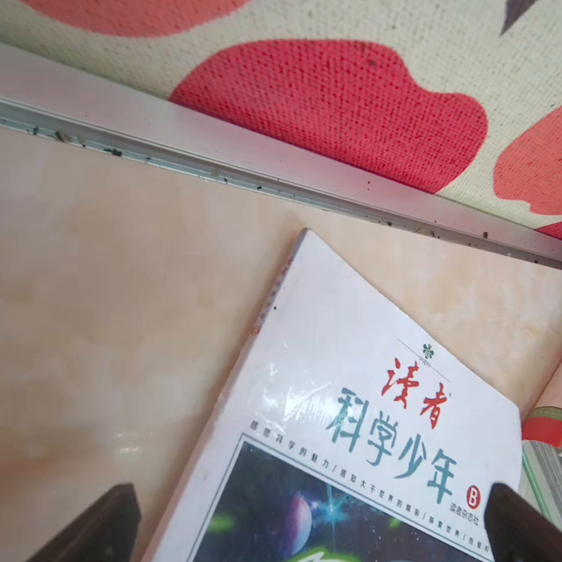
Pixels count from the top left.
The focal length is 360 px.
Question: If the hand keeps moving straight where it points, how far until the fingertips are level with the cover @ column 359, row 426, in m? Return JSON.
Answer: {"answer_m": 0.061}

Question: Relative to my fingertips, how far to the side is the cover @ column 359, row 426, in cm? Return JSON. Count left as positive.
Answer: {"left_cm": -2.2}

